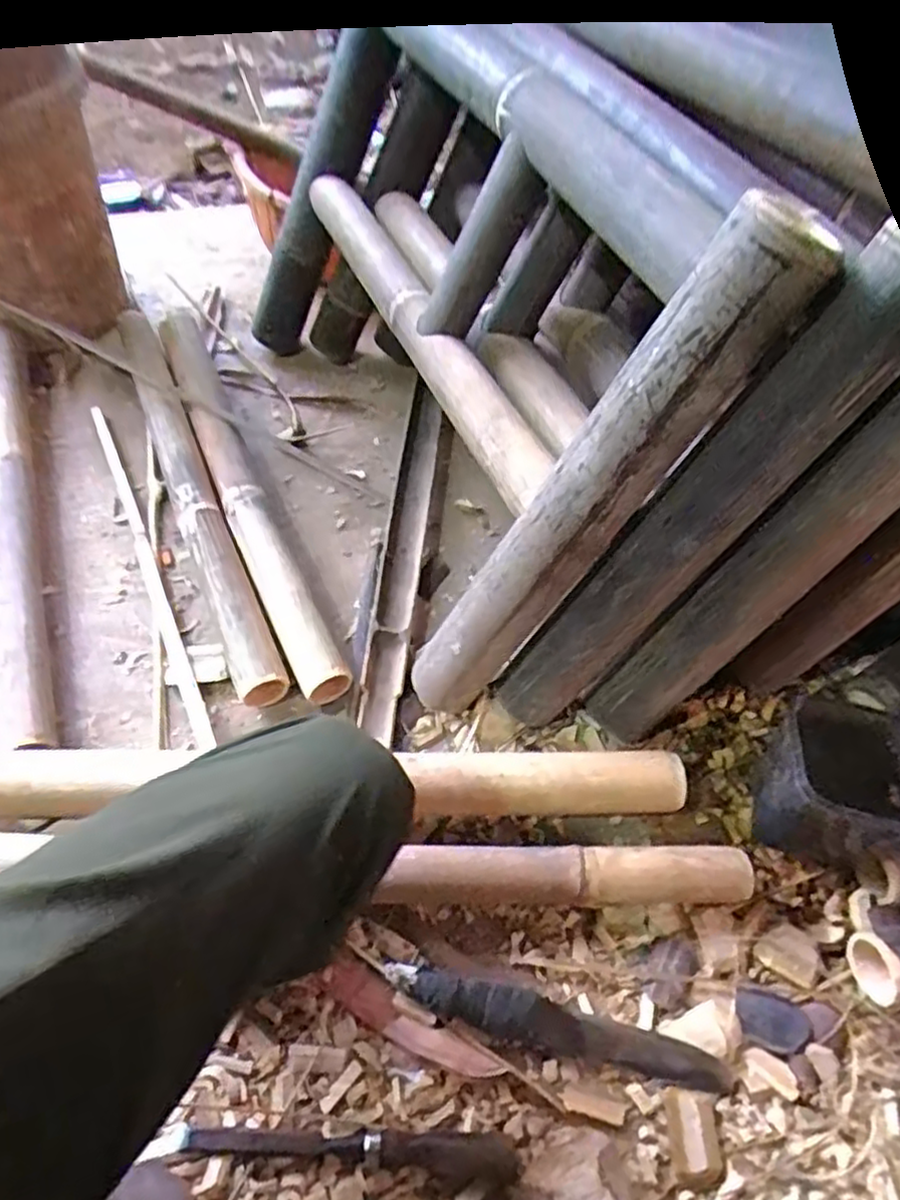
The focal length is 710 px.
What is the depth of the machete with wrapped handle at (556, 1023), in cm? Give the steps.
Edge pixels: (382, 971), (732, 1086)
Physical span ~ 29.5 cm
Span in the image = sqrt((732 - 382)**2 + (1086 - 971)**2) = 368 px
Depth = focal length * physical span / span in the image = 710 * 29.5 / 368 = 56.9 cm
